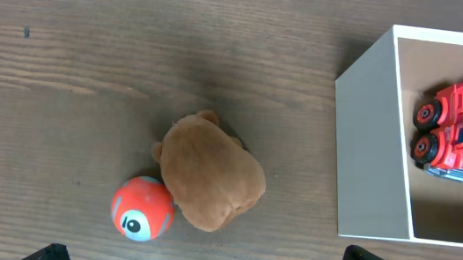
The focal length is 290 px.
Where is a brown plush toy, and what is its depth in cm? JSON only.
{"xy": [213, 176], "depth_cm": 22.7}
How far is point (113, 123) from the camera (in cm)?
32.0
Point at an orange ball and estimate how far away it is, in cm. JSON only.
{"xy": [143, 210], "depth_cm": 24.5}
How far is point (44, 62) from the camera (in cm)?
33.1
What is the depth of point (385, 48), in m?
0.257
